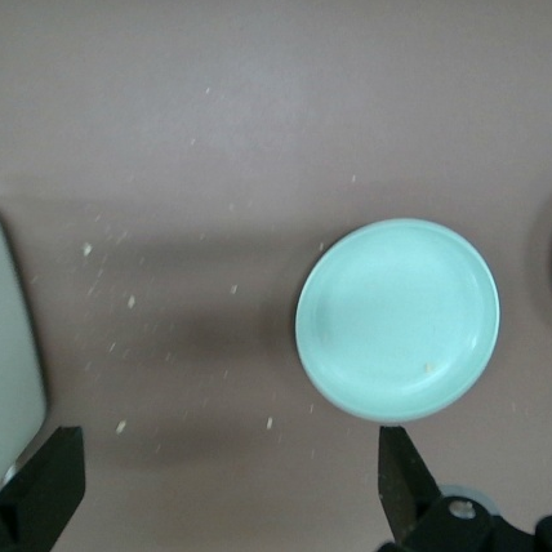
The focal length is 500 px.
Q: Compared with the spot now at the image centre, does the pale green plate near column 397, row 319 slip out of the picture earlier or later when the camera turns right?
1. earlier
2. later
A: 2
Q: The pale green plate near column 397, row 319 never gets reached by a sideways scan starting at the image centre if the scan goes which way, left or right?
1. right
2. left
A: 2
